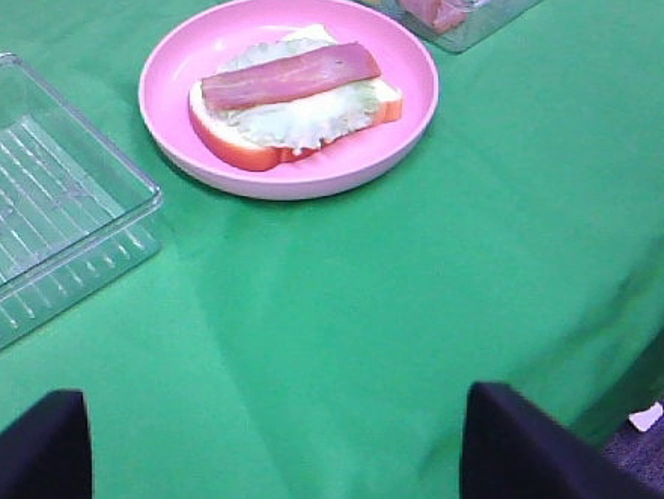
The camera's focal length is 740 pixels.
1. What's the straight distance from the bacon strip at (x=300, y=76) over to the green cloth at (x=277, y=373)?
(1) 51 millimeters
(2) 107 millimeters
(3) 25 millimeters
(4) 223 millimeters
(4) 223 millimeters
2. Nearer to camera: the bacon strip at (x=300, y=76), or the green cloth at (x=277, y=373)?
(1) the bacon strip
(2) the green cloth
(2) the green cloth
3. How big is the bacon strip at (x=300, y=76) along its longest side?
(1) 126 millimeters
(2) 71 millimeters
(1) 126 millimeters
